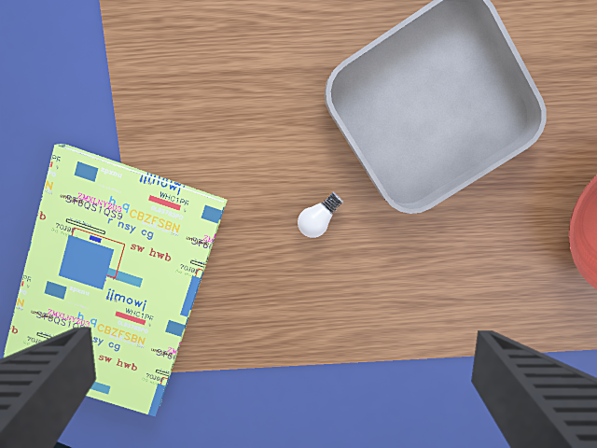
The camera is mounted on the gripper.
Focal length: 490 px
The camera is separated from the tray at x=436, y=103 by 39.3 cm.
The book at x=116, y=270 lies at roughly 40.8 cm from the camera.
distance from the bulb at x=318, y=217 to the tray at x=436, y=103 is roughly 13.1 cm
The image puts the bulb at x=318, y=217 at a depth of 39.3 cm.
